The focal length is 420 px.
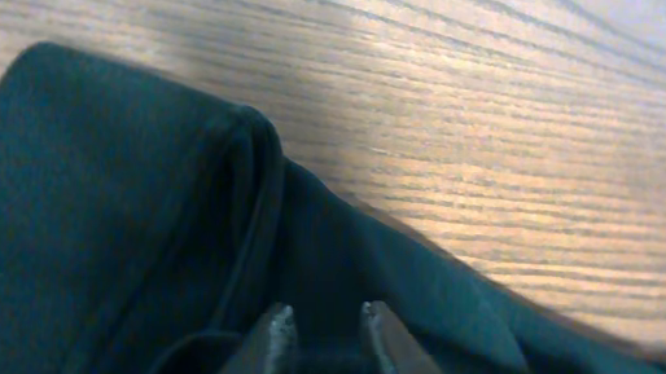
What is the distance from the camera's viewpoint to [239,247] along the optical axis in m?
0.139

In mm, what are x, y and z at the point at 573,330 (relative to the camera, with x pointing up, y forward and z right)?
(-57, 170, 96)

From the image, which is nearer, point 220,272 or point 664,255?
point 220,272

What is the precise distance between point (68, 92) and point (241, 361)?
0.116 m

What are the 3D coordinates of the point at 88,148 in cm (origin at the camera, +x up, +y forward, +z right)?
(1.2, 13.2, -7.8)

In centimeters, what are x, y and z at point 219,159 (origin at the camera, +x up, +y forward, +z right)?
(0.9, 14.2, -3.9)

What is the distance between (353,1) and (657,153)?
175 mm

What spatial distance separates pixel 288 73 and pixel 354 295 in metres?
0.089

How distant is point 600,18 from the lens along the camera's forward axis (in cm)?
23.3

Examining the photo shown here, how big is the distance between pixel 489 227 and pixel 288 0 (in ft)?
0.415

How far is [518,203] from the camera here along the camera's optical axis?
0.182 m

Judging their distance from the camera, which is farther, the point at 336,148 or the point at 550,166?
the point at 550,166

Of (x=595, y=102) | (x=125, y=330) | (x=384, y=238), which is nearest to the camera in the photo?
(x=125, y=330)

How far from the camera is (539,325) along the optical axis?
165 mm

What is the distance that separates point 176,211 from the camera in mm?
135

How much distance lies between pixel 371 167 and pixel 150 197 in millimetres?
81

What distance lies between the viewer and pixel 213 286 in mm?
134

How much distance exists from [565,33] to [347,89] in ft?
0.440

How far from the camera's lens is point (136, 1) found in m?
0.154

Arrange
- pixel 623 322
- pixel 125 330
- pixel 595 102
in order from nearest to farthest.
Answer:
1. pixel 125 330
2. pixel 623 322
3. pixel 595 102

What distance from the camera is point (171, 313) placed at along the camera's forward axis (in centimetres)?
12.9

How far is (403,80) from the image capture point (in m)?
0.181

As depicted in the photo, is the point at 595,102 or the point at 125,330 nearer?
the point at 125,330
